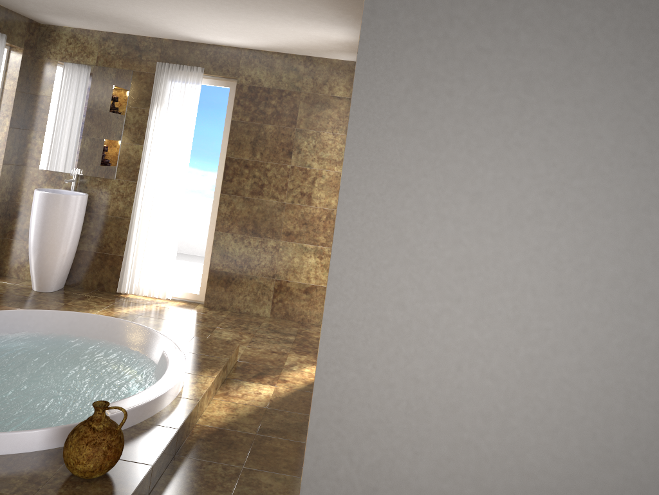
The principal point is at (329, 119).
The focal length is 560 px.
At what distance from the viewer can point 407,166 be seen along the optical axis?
146 centimetres

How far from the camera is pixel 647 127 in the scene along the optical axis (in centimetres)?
143

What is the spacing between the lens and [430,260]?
1.44 m

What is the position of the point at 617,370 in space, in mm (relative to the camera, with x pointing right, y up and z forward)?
(717, -625, 1385)

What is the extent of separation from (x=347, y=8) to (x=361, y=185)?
7.66 ft

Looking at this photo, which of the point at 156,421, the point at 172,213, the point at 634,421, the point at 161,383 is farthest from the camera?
the point at 172,213

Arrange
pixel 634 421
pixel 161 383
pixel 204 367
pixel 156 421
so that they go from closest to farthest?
1. pixel 634 421
2. pixel 156 421
3. pixel 161 383
4. pixel 204 367

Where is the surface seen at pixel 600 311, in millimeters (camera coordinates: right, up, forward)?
(682, -483, 1399)

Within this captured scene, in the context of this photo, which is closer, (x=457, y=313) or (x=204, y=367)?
(x=457, y=313)

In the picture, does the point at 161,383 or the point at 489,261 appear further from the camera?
the point at 161,383

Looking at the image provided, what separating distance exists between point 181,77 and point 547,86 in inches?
177

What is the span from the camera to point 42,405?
282cm

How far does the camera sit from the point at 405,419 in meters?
1.40

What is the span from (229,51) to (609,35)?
437cm

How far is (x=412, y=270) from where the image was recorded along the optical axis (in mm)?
1437

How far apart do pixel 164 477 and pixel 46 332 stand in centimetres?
181

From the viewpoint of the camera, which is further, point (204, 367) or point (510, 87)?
point (204, 367)

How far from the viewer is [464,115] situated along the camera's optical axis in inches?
57.7

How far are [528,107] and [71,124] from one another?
5053mm

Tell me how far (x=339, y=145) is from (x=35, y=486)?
3594 mm

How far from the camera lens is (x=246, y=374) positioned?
12.4ft

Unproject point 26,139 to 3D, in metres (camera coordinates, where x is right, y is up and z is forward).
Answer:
(-2.99, -0.20, 5.49)

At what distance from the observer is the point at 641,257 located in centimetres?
140
